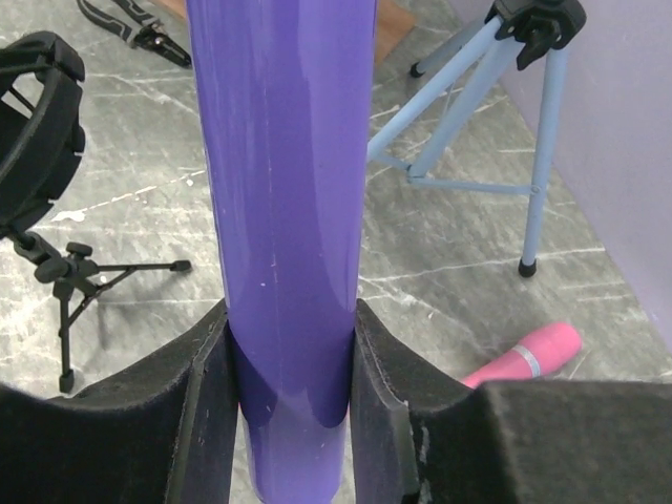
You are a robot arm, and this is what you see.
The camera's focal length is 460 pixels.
quick check: the surface at (353, 261) or the surface at (505, 120) closer to cam?
Answer: the surface at (353, 261)
Estimate the real-world distance between the surface at (272, 156) and the surface at (53, 250).
Answer: around 31 centimetres
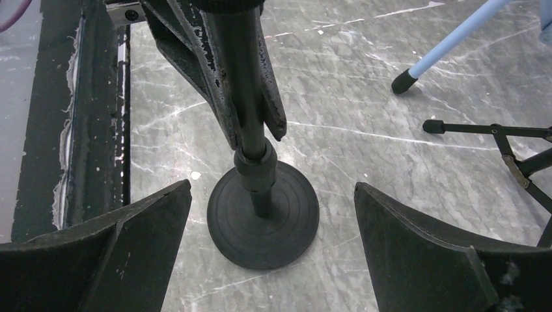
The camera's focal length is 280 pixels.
quick check: the surface at (191, 77) or the surface at (233, 174) closer to cam?
Answer: the surface at (191, 77)
Estimate the real-world distance between the surface at (191, 77) and the surface at (334, 43).
Answer: around 28 centimetres
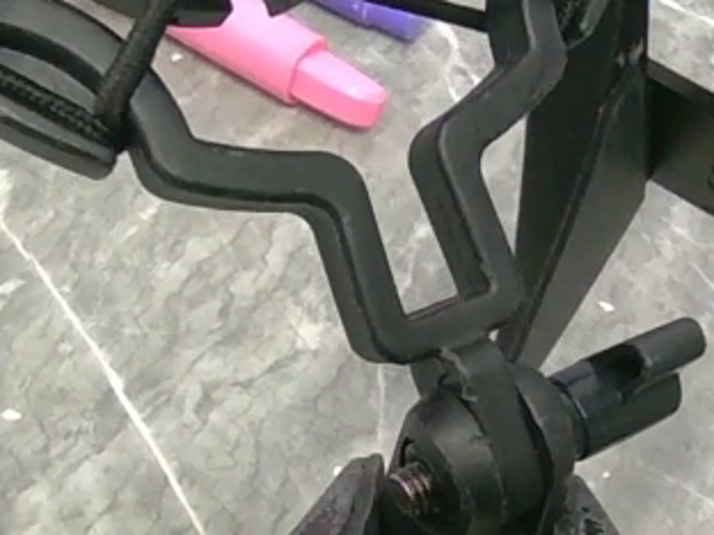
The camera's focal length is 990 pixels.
quick check: the surface at (149, 314) or the surface at (593, 67) closer to cam?
Answer: the surface at (593, 67)
Estimate the real-world distance between the surface at (664, 346) and the surface at (593, 67).
Answer: around 6 centimetres
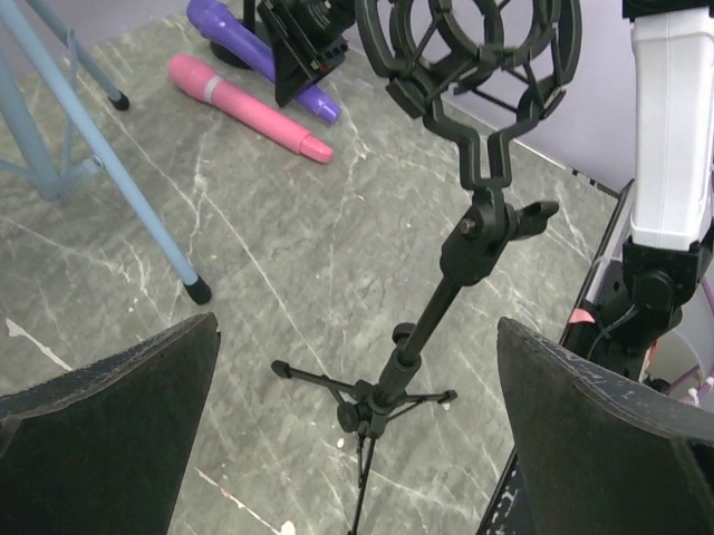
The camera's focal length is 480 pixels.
quick check: the surface at (176, 282) or the surface at (144, 162) closer to cam?
Answer: the surface at (176, 282)
Estimate the real-world distance between the surface at (357, 143) and the surface at (343, 115).
Answer: around 6 centimetres
